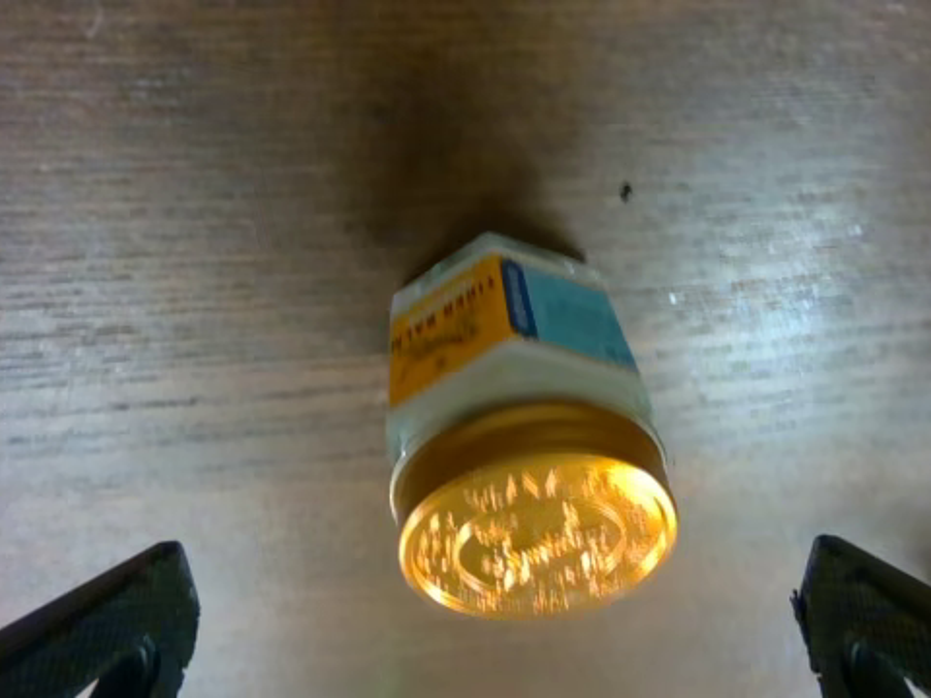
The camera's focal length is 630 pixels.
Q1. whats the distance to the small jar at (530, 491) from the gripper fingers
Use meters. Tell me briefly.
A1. The small jar at (530, 491) is located 0.024 meters from the end effector's fingertips.

